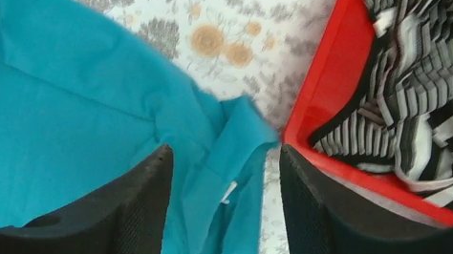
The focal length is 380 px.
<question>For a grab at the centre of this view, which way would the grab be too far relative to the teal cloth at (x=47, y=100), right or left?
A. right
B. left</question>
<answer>A.</answer>
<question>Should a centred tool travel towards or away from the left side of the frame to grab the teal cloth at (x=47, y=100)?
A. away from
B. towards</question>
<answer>B.</answer>
